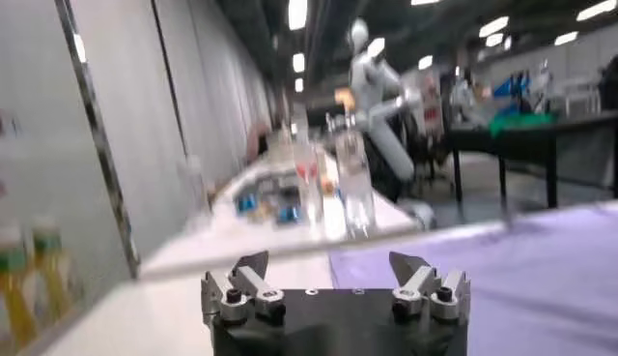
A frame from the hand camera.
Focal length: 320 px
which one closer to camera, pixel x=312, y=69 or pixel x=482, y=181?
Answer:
pixel x=482, y=181
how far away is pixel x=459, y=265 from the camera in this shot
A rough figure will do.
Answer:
roughly 39 cm
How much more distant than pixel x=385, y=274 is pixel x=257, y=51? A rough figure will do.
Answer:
roughly 375 cm
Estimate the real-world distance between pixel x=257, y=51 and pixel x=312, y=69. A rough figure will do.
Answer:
roughly 76 cm
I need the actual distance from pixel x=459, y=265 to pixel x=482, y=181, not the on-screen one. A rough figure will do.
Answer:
roughly 262 cm
